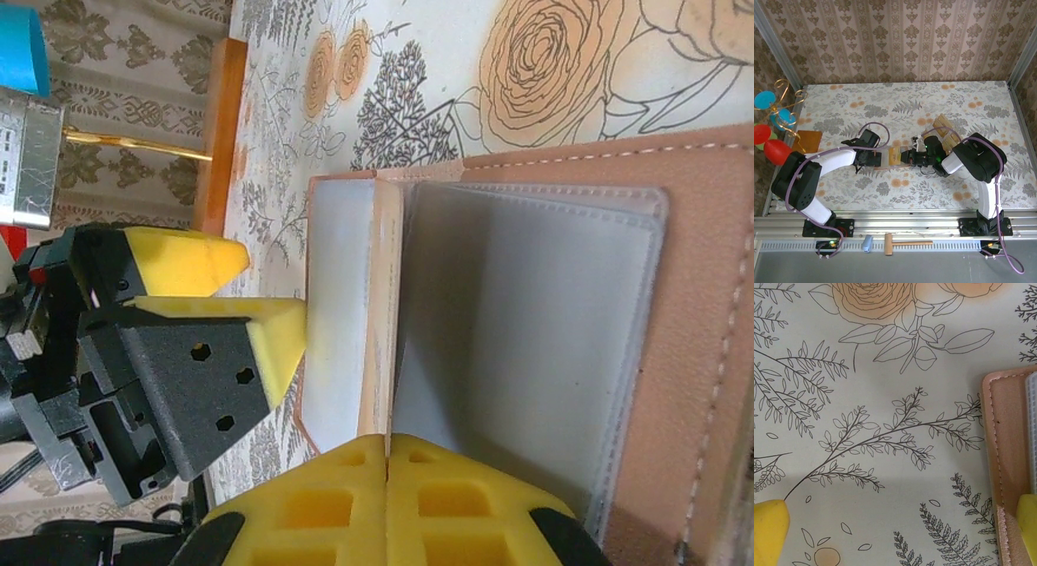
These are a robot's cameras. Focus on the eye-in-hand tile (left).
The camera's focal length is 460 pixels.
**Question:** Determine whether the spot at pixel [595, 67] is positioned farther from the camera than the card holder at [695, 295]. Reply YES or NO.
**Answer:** YES

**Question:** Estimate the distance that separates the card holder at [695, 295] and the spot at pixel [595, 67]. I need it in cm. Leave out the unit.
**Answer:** 4.4

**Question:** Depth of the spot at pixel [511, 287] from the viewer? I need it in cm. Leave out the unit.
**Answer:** 8.6

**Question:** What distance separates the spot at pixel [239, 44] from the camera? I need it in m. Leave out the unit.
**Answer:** 0.391

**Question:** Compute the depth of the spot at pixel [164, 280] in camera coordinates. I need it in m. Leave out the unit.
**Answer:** 0.245

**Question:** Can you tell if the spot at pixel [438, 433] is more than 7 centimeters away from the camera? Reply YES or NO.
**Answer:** YES

